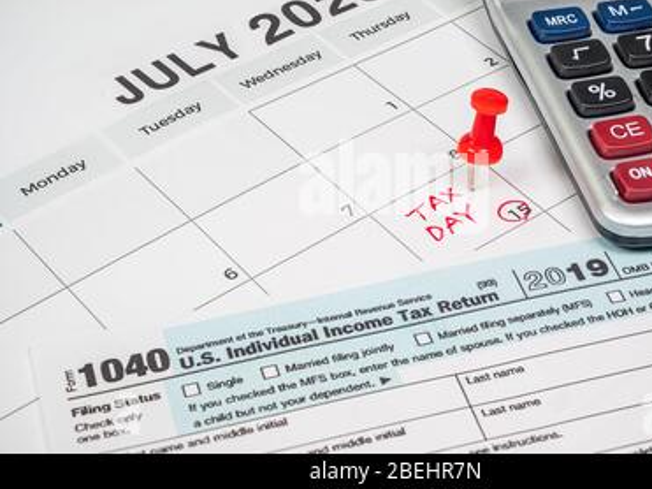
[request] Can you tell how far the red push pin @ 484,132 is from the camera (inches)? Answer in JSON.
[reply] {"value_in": 14.9}
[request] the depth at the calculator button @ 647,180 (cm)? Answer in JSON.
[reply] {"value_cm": 35.8}
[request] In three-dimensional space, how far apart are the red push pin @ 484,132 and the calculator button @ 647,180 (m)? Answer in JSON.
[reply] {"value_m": 0.039}
